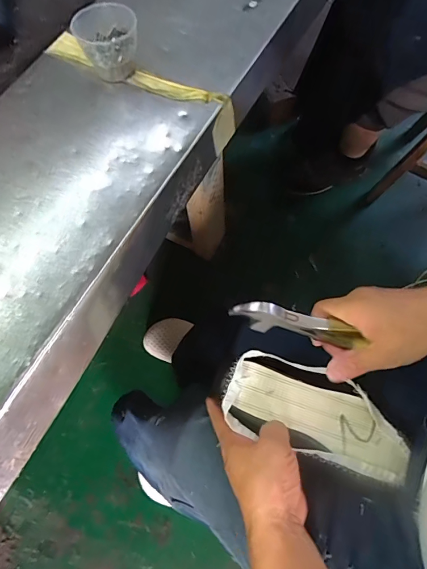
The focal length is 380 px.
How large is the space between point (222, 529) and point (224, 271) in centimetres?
73.1

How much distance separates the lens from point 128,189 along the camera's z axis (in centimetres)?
36.7

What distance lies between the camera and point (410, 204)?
115.4 centimetres

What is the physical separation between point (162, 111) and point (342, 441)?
384 millimetres

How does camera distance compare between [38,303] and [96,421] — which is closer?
[38,303]

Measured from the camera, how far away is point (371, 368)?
1.123 feet

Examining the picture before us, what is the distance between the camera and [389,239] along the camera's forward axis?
1.10m

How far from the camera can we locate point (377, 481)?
0.39 m

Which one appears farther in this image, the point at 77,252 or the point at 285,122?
the point at 285,122

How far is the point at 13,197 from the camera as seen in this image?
370 millimetres

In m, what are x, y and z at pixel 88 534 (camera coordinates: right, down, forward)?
(-0.283, 0.568, 0.869)

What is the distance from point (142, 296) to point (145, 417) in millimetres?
553

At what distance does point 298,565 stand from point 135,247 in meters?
0.29

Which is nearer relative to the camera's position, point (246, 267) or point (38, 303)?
point (38, 303)

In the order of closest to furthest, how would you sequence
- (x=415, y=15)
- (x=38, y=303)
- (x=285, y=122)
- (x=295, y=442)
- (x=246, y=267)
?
(x=38, y=303) → (x=295, y=442) → (x=415, y=15) → (x=246, y=267) → (x=285, y=122)

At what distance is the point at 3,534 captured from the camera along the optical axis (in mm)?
873

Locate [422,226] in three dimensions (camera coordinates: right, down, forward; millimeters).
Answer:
(612, -169, 1128)

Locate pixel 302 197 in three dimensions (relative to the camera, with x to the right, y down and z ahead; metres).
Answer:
(0.271, -0.266, 1.175)

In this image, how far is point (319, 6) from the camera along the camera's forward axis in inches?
36.86

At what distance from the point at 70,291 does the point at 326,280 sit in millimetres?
867

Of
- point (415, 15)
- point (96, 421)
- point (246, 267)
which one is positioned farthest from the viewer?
point (246, 267)

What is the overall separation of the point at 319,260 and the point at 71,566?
0.96m

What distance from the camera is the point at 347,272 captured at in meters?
1.08
